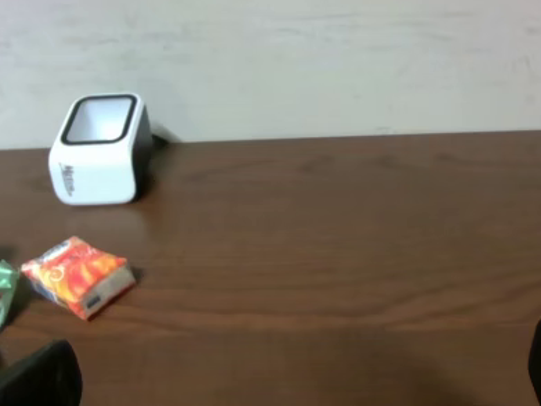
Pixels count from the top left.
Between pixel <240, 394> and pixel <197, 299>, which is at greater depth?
pixel <197, 299>
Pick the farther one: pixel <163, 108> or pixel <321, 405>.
pixel <163, 108>
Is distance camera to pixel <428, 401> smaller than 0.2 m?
no
